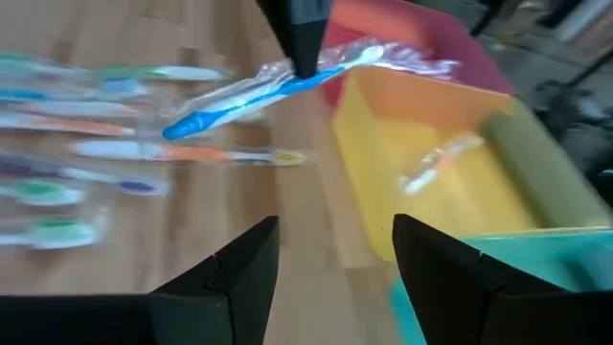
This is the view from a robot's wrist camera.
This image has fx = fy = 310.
Operator: Let me know whether the point at (510,49) is farther from the camera than 200cm.
Robot: yes
Operator: What's the distance from my viewpoint to the point at (470,107)? Answer in centimeters. A rough figure will do.
Robot: Maybe 39cm.
Operator: Is the point at (140,250) or the point at (334,165) the nearer one?
Robot: The closer one is the point at (140,250).
Operator: Please estimate how far the point at (470,107) lies from the point at (140,250). Answer in centimeters. A rough figure will do.
Robot: Close to 39cm.
